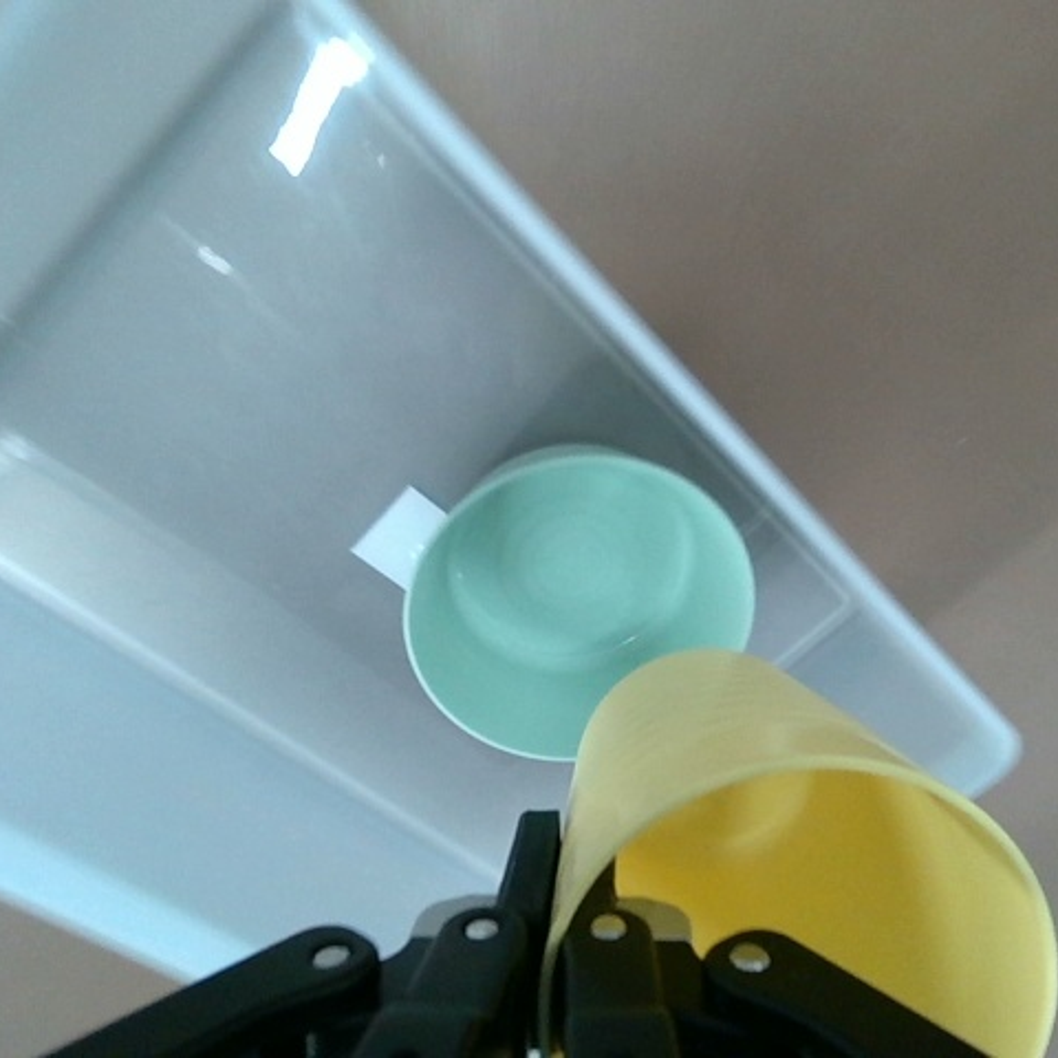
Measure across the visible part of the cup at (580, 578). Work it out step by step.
True size: about 12.2 cm
Edge pixels: (421, 684), (706, 495)
Apparent size = sqrt((706 - 421)^2 + (684 - 495)^2) = 342 px
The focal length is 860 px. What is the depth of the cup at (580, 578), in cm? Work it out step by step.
Depth = focal length * true size / apparent size = 860 * 12.2 / 342 = 30.7 cm
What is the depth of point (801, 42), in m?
0.264
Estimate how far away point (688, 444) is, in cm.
31.5
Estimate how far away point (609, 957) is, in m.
0.110
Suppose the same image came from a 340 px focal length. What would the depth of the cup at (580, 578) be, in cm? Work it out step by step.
Depth = focal length * true size / apparent size = 340 * 12.2 / 342 = 12.1 cm
